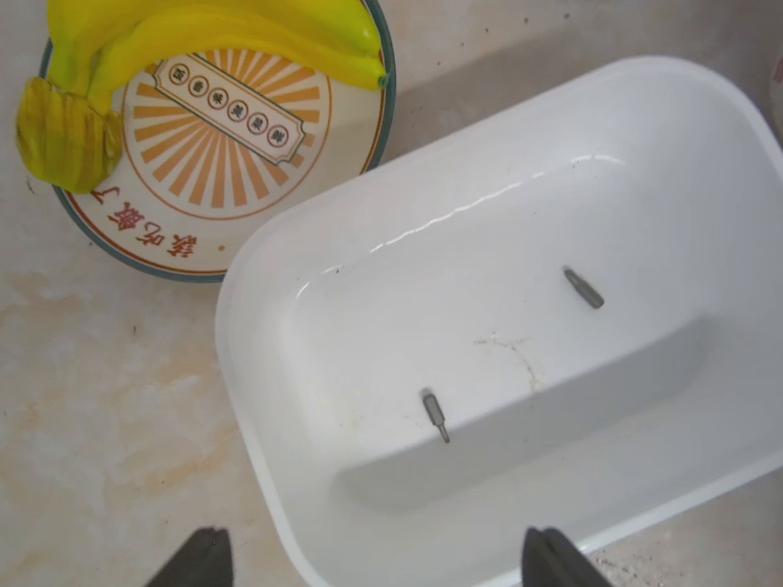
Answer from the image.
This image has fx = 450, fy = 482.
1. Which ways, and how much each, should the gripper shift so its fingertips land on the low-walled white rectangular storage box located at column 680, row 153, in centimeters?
Right 14.1 centimetres / up 4.5 centimetres / forward 13.7 centimetres
